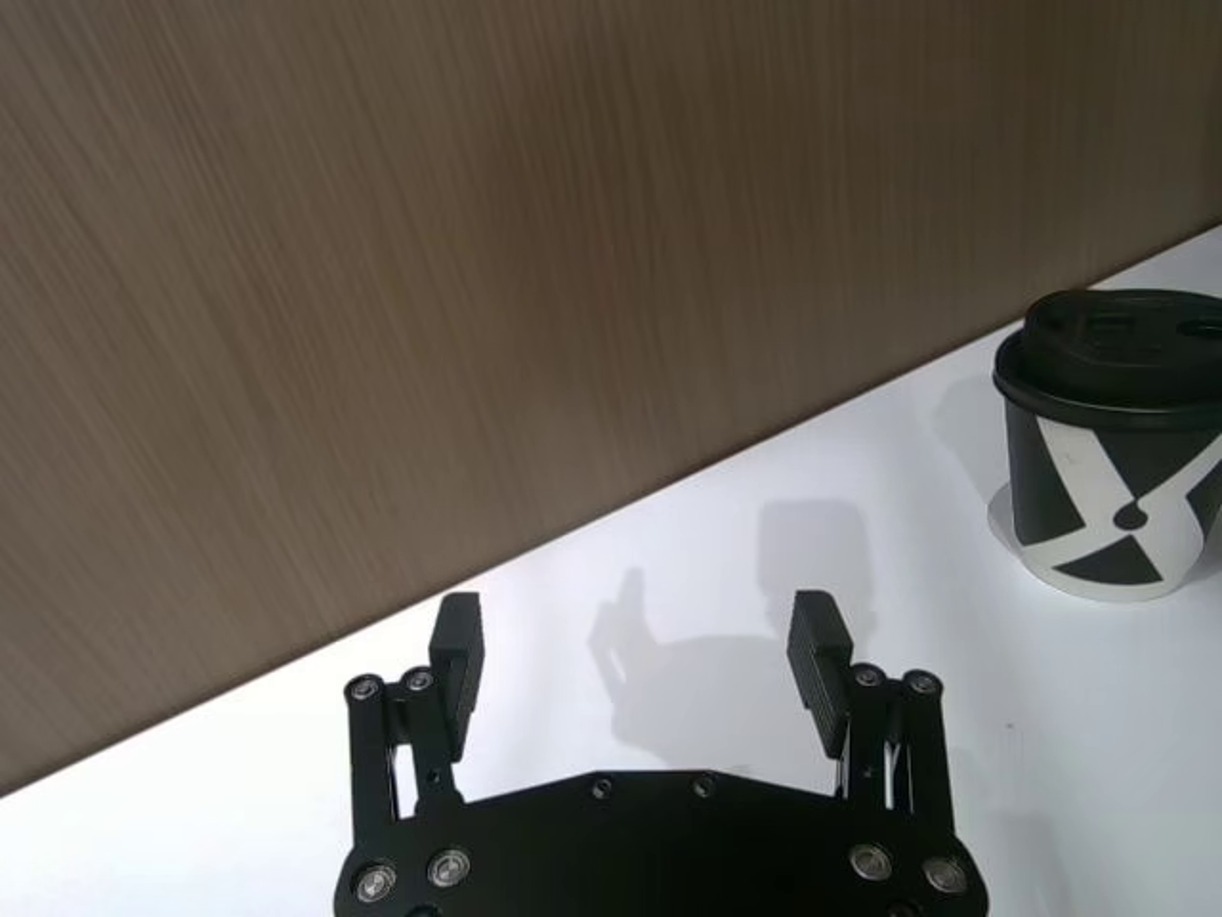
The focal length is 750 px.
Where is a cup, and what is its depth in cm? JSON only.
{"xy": [1110, 373], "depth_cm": 25.3}
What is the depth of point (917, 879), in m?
0.10
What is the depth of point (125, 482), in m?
0.32
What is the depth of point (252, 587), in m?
0.36
